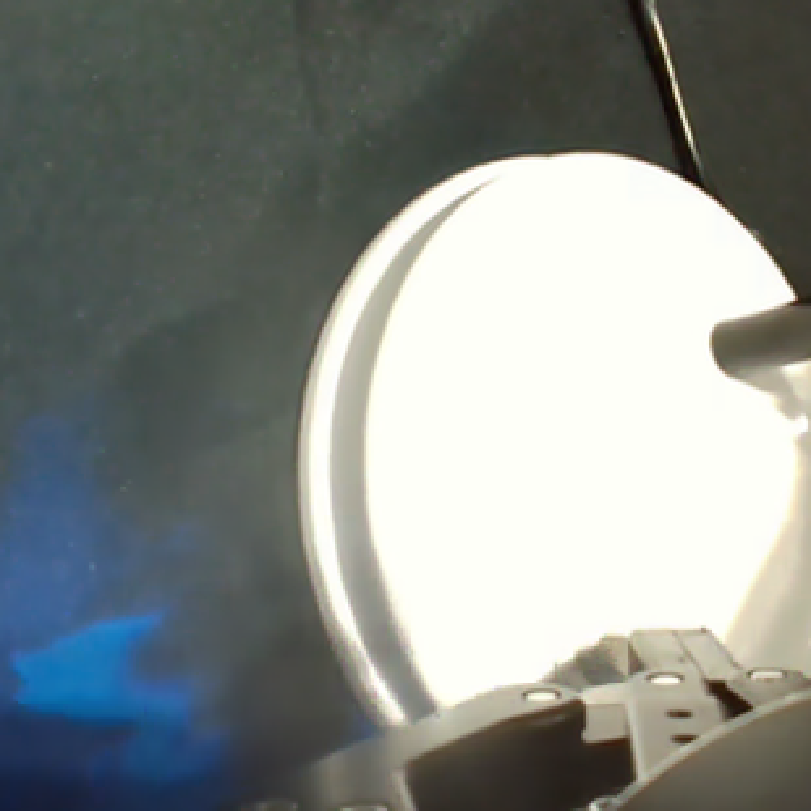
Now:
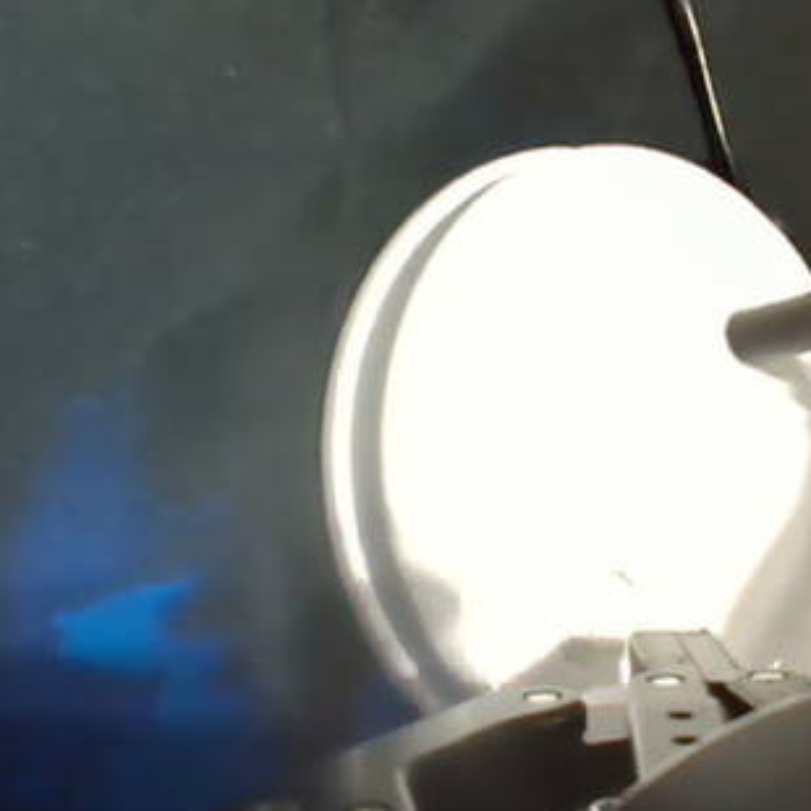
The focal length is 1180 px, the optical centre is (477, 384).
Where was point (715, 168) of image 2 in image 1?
[689, 177]
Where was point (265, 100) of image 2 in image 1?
[233, 102]
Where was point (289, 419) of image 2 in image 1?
[263, 439]
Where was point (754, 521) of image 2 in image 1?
[743, 537]
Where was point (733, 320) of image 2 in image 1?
[717, 331]
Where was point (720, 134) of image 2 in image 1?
[689, 143]
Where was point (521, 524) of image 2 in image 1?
[511, 545]
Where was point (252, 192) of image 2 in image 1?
[221, 198]
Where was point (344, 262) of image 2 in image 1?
[317, 273]
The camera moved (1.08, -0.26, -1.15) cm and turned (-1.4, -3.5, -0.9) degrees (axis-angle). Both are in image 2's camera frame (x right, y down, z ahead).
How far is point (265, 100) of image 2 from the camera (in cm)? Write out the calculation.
Same point in image 1: (233, 102)
Lens distortion: small
Without the rotation = (233, 102) rotated by (1.4, 3.5, 0.9) degrees = (311, 71)
Shift in x = 311 - 265 = 46 px
Pixels from centre = 311 - 477 = -166 px
Depth = (focal length × move right - pixels from centre × move ahead) / shift = (1180 × 1.08 - (-166) × (-1.15)) / 46 = (1274.4 - 190.9) / 46 = 1083.5 / 46 = 23.6 cm
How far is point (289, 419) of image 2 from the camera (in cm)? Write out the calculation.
Same point in image 1: (263, 439)
Lens distortion: small
Without the rotation = (263, 439) rotated by (1.4, 3.5, 0.9) degrees = (336, 407)
Shift in x = 336 - 289 = 47 px
Pixels from centre = 336 - 477 = -141 px
Depth = (focal length × move right - pixels from centre × move ahead) / shift = (1180 × 1.08 - (-141) × (-1.15)) / 47 = (1274.4 - 162.15) / 47 = 1112.25 / 47 = 23.7 cm
